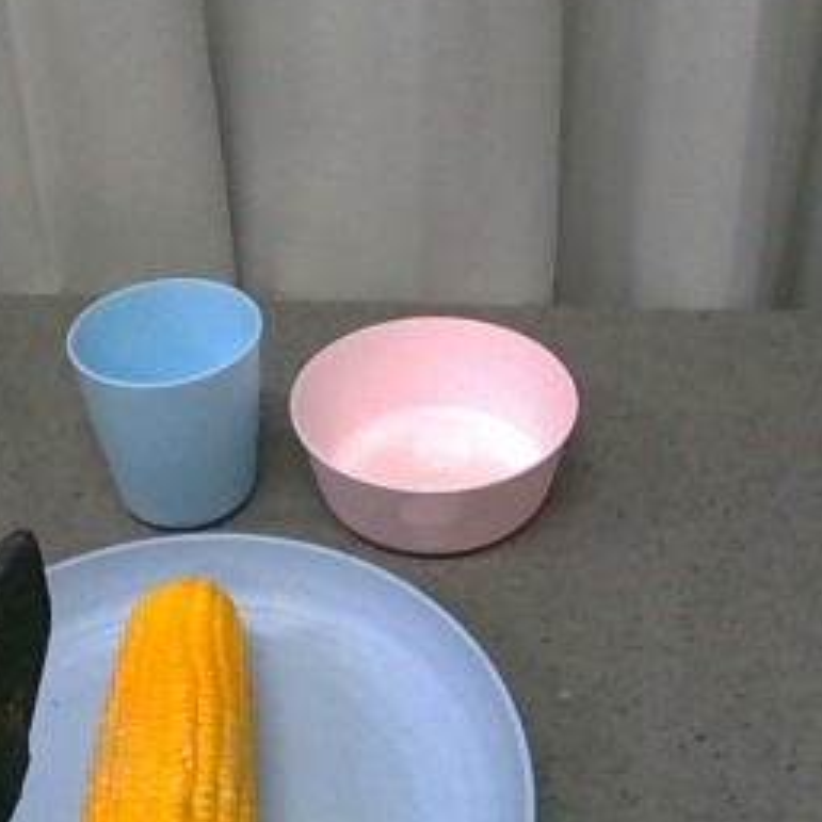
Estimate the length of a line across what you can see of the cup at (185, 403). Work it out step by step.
Physical size ≈ 6.6 cm
Edges: (87, 403), (257, 403)
Apparent size = 257 − 87 = 170 px
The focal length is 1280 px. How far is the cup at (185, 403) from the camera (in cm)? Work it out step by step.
Distance from the camera = focal length × physical size ÷ apparent size = 1280 × 6.6 ÷ 170 = 49.7 cm
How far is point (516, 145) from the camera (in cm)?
63.5
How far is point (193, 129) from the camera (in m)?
0.629
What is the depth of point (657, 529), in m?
0.523
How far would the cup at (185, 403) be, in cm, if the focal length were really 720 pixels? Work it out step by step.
Distance from the camera = focal length × physical size ÷ apparent size = 720 × 6.6 ÷ 170 = 28.0 cm
